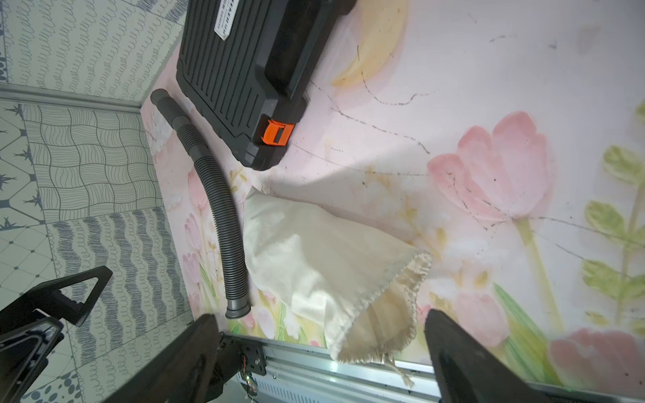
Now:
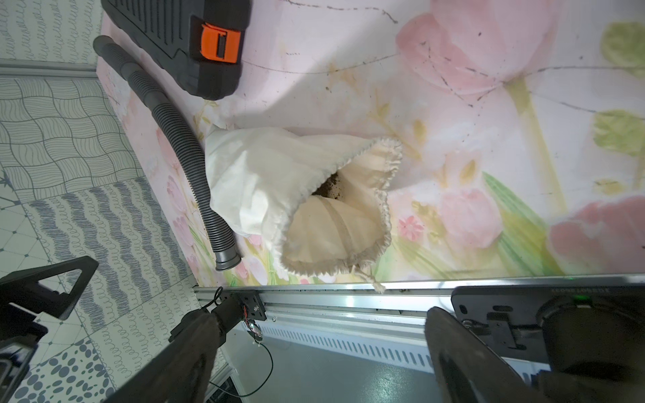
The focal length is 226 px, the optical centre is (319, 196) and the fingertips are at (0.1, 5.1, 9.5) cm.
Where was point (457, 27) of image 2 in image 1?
[477, 170]
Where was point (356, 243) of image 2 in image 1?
[384, 331]
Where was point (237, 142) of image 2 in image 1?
[279, 213]
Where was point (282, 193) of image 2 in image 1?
[346, 301]
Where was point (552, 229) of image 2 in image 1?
[552, 343]
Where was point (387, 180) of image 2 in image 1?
[417, 283]
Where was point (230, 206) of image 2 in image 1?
[276, 281]
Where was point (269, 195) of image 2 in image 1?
[334, 299]
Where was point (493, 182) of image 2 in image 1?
[502, 293]
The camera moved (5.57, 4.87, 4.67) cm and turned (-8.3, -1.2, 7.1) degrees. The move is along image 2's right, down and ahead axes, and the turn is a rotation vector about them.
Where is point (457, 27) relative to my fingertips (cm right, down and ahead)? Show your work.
In image 1: (477, 170)
Lens distortion: small, but non-square pixels can throw off triangulation
Estimated depth ~ 18.7 cm
Right of the camera ~ 11.5 cm
Down from the camera ~ -13.1 cm
Offset = (right, down, depth) - fingertips = (11.5, -13.1, 18.7) - (0.1, 5.1, 9.5) = (11.4, -18.2, 9.2) cm
Between the fingers? no
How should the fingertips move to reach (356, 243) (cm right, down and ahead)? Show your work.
In image 1: (384, 331)
Lens distortion: small
Corrected for the turn = (384, 331) rotated by (8.3, 1.2, -7.1) degrees = (398, 282)
Disparity in x = 398 - 356 = 42 px
Pixels from centre = 398 - 319 = 79 px
Depth = (focal length * move right - pixels from centre * move ahead) / disparity = (226 * 5.57 - 79 * 4.67) / 42 = (1258.82 - 368.93) / 42 = 889.89 / 42 = 21.2 cm
Right of the camera ~ 3.5 cm
Down from the camera ~ 4.1 cm
Offset = (right, down, depth) - fingertips = (3.5, 4.1, 21.2) - (0.1, 5.1, 9.5) = (3.4, -1.0, 11.7) cm
Between the fingers? no
